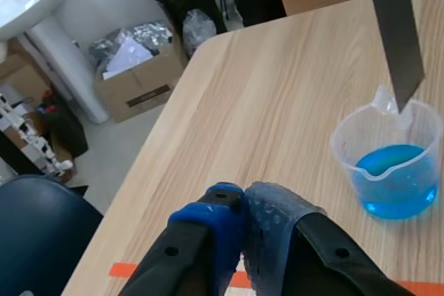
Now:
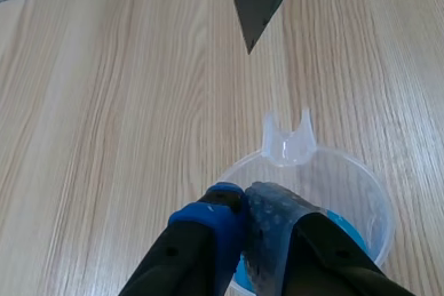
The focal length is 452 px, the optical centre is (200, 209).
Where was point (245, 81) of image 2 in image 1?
[381, 80]
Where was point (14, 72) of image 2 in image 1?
[223, 79]
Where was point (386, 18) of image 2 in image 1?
out of view
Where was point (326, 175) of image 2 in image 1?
[412, 120]
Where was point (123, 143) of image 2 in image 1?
[291, 119]
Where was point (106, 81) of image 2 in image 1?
[285, 83]
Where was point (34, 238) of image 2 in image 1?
[229, 171]
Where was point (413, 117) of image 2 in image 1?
out of view
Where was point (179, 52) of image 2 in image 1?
[337, 63]
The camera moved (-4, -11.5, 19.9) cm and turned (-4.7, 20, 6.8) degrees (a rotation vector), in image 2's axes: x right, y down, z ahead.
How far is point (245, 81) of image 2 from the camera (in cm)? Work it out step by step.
Same point in image 1: (381, 80)
Lens distortion: small
With the camera's turn undone = (381, 80) rotated by (4.7, -20, -6.8) degrees = (200, 38)
Shift in x = 200 - 245 = -45 px
Pixels from centre = 200 - 200 = 0 px
Depth = (focal length * move right - pixels from centre * move ahead) / shift = (452 * (-4) - 0 * 19.9) / (-45) = (-1808 - 0) / (-45) = -1808 / (-45) = 40.2 cm
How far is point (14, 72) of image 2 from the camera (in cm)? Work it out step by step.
Same point in image 1: (223, 79)
Lens distortion: small
With the camera's turn undone = (223, 79) rotated by (4.7, -20, -6.8) degrees = (40, 37)
Shift in y = 37 - 72 = -35 px
Pixels from centre = 37 - 209 = -172 px
Depth = (focal length * move down - pixels from centre * move ahead) / shift = (452 * (-11.5) - (-172) * 19.9) / (-35) = (-5198 - (-3422.8)) / (-35) = -1775.2 / (-35) = 50.7 cm
